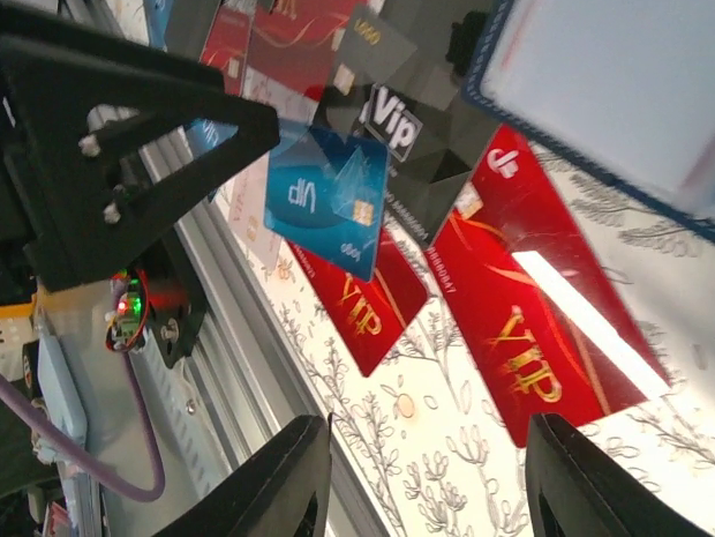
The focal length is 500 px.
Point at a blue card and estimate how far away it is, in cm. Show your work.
Location: (329, 168)
Opposite edges: (312, 253), (338, 135)
Apparent size = √((338 − 312)² + (253 − 135)²) = 121 px
True size ≈ 5.3 cm
Distance = focal length × true size ÷ apparent size = 500 × 5.3 ÷ 121 = 21.9 cm
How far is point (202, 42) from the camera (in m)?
0.28
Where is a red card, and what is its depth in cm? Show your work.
Location: (559, 349)
Opposite edges: (465, 189), (596, 419)
Apparent size = √((596 − 465)² + (419 − 189)²) = 265 px
True size ≈ 7.8 cm
Distance = focal length × true size ÷ apparent size = 500 × 7.8 ÷ 265 = 14.7 cm
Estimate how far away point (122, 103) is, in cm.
13.7
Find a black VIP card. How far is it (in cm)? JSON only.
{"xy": [392, 103], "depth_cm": 17.7}
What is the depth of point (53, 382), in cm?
56.0
